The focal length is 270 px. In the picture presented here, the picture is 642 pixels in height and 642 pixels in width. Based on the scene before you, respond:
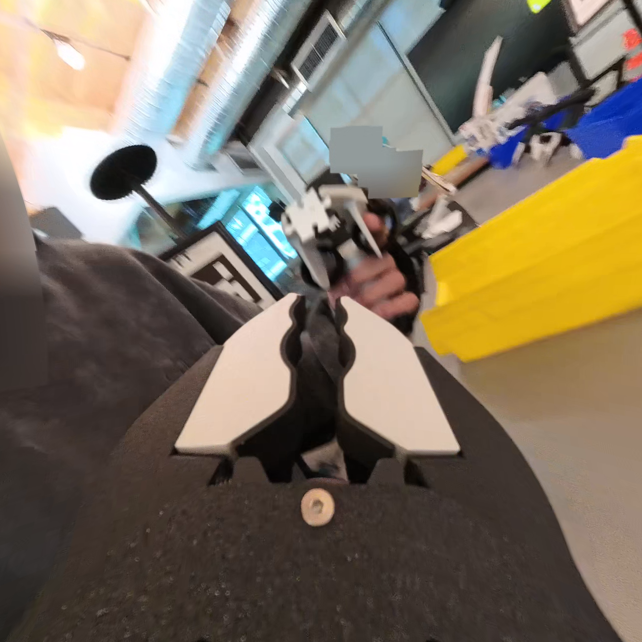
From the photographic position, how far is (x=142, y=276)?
0.328 meters

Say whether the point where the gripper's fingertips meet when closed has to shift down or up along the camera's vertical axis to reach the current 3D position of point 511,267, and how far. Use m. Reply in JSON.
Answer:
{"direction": "up", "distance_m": 0.080}

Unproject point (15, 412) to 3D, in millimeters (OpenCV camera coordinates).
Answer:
(-227, 68, 200)

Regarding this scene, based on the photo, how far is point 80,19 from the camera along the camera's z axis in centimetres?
213.2

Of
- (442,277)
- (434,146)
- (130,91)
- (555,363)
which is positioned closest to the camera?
(555,363)

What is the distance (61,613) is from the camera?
4.0 cm

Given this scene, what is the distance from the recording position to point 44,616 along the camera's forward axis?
4.0cm

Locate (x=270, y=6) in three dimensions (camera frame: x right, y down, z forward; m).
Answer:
(-0.452, -2.788, 2.385)

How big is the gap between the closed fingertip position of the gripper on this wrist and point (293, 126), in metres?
5.636

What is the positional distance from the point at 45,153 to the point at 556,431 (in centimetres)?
394.3

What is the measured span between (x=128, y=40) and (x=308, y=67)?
205.9 cm

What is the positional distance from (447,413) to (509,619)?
38mm

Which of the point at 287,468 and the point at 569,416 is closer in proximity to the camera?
the point at 569,416

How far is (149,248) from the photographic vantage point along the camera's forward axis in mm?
3312

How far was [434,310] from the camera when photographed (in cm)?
34.0

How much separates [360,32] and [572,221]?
17.209 feet

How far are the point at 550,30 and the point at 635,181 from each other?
3.530 meters

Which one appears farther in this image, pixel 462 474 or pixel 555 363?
pixel 555 363

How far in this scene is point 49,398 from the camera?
216 millimetres

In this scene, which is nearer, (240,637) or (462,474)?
(240,637)

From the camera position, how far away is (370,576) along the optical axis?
0.041 metres

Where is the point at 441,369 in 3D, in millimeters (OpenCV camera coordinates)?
(38, 15, 85)

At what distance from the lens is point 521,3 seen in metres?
2.368

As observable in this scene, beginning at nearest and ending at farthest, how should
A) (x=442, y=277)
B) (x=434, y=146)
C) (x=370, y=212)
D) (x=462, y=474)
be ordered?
1. (x=462, y=474)
2. (x=370, y=212)
3. (x=442, y=277)
4. (x=434, y=146)

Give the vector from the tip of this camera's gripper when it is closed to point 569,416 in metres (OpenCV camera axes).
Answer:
(0.219, 0.094, 0.094)

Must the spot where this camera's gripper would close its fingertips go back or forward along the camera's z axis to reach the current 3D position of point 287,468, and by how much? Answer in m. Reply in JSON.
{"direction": "forward", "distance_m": 0.197}

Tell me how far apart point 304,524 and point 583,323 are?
388mm
